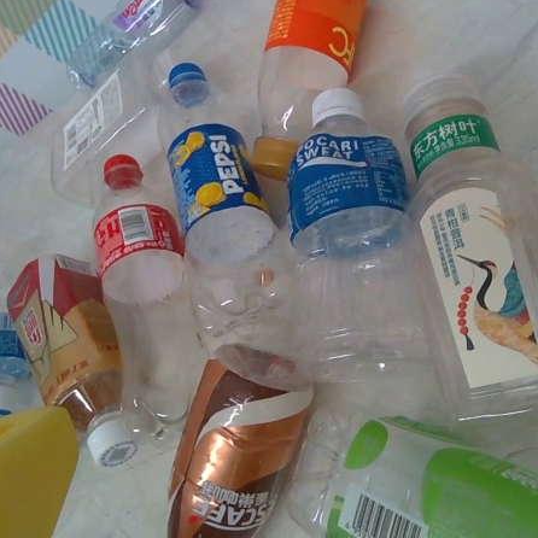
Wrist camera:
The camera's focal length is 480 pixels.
Operator: Within the frame, could more equal-width items be lined up side by side to the left of the white-capped bottle seen at (x=360, y=321) than to its right?
A) no
B) yes
Robot: B
Operator: Which side, right or left, should the arm veer to avoid clipping the white-capped bottle seen at (x=360, y=321)?
A) right
B) left
Robot: B
